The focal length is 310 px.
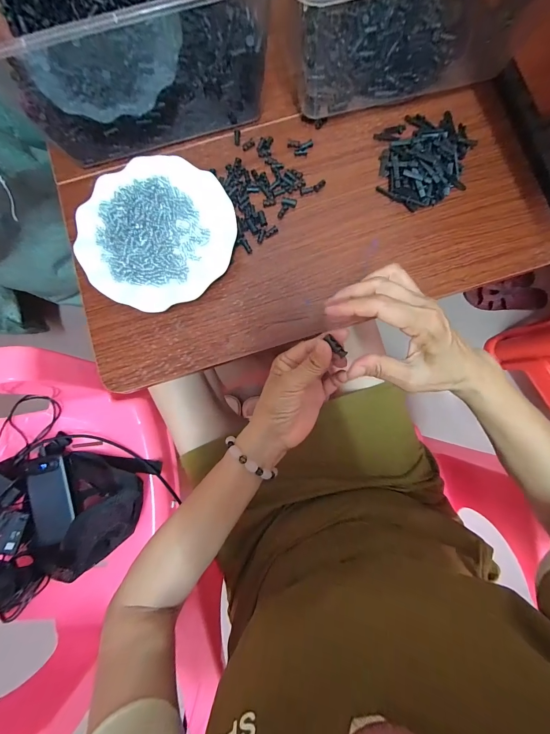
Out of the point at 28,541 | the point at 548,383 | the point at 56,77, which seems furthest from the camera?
the point at 548,383

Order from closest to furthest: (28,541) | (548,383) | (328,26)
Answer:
(328,26)
(28,541)
(548,383)

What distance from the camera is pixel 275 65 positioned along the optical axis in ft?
1.311

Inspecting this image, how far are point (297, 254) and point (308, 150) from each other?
138 mm

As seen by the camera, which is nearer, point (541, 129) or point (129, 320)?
point (129, 320)

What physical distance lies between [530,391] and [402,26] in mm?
815

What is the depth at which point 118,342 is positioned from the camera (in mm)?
367

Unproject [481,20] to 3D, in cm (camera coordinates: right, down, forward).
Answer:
(27.3, -45.7, 40.5)

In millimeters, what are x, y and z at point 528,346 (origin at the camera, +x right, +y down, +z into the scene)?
(645, -52, 780)

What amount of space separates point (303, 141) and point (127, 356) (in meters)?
0.347

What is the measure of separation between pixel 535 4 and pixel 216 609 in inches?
33.45

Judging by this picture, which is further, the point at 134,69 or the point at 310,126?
the point at 310,126

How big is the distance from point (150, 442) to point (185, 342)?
0.942ft

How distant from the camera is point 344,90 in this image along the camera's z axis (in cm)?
37.8

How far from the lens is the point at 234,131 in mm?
391

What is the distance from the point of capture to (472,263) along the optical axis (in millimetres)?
369

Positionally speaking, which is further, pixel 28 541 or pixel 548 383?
pixel 548 383

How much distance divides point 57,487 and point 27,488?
4.9cm

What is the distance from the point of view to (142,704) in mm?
233

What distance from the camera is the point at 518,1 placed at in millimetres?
398

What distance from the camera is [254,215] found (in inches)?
14.89

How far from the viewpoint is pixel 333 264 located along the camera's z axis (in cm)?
37.2

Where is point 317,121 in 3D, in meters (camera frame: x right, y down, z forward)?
(0.054, -0.314, 0.393)
